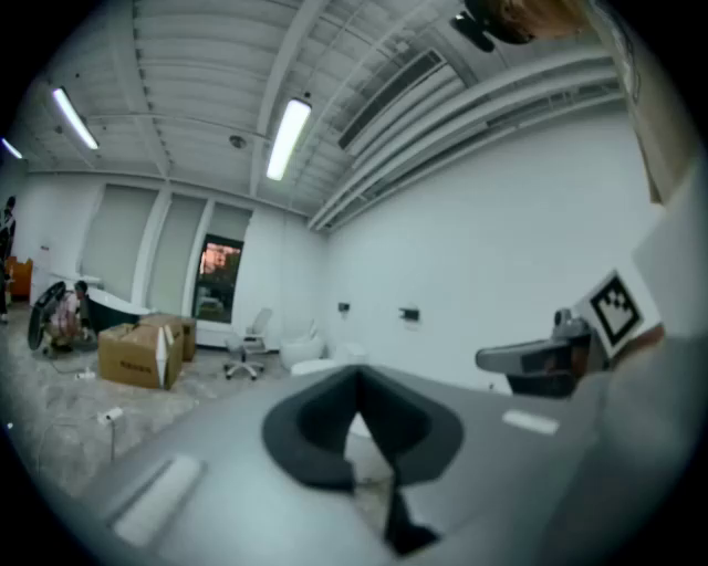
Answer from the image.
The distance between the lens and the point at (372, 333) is 1.827 meters.
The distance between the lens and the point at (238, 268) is 2.559 meters.
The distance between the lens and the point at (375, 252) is 2.024 meters.
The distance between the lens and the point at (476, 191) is 1.062 meters.
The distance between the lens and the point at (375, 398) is 0.083 meters.
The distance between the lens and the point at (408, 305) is 1.431 meters.
